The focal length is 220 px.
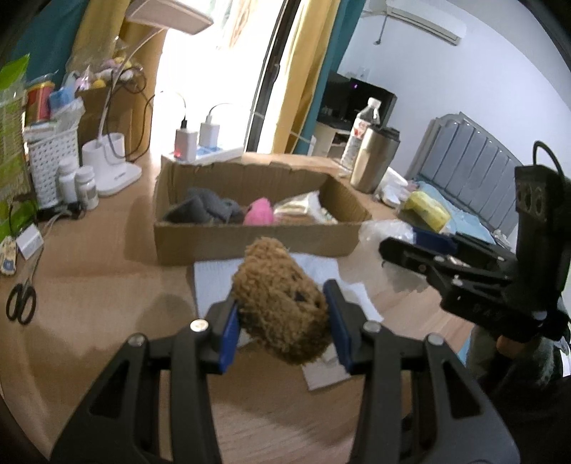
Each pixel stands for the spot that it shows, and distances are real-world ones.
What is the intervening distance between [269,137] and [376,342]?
3.840 feet

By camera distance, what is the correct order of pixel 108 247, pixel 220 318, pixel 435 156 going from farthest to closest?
pixel 435 156
pixel 108 247
pixel 220 318

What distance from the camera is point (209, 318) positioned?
0.276 ft

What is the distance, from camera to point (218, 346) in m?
0.069

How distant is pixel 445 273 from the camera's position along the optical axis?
10.8 cm

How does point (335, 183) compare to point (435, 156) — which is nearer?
point (335, 183)

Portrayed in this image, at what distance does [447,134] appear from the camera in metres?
1.522

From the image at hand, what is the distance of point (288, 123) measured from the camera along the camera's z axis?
100.3cm

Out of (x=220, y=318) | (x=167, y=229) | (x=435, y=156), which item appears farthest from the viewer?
(x=435, y=156)

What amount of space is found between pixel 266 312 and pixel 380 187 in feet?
1.657

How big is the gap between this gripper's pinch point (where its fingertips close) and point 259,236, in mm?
92

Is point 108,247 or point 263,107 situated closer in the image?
point 108,247

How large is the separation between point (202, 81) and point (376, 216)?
1665mm

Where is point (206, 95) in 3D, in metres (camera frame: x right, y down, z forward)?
(-0.619, -1.093, 1.440)

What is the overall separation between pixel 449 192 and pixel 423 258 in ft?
7.593

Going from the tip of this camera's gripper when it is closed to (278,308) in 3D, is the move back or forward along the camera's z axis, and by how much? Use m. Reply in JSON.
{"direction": "back", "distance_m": 0.039}

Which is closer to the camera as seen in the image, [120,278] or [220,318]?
[220,318]

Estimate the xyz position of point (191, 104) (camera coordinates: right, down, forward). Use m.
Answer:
(-0.766, -1.052, 1.490)

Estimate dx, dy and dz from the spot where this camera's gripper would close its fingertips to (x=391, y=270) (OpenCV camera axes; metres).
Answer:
(0.087, -0.003, 0.028)

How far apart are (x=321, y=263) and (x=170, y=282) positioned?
175 millimetres

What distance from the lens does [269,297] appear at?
0.093 m

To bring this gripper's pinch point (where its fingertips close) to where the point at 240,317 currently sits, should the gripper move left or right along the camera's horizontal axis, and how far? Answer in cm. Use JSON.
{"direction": "left", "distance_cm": 2.0}

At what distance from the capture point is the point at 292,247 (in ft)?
0.813

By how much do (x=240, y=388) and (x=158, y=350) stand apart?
0.115 m

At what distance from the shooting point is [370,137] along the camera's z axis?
42.9 cm

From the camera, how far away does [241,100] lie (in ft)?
4.578

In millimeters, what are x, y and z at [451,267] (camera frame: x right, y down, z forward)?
(105, 23, 106)
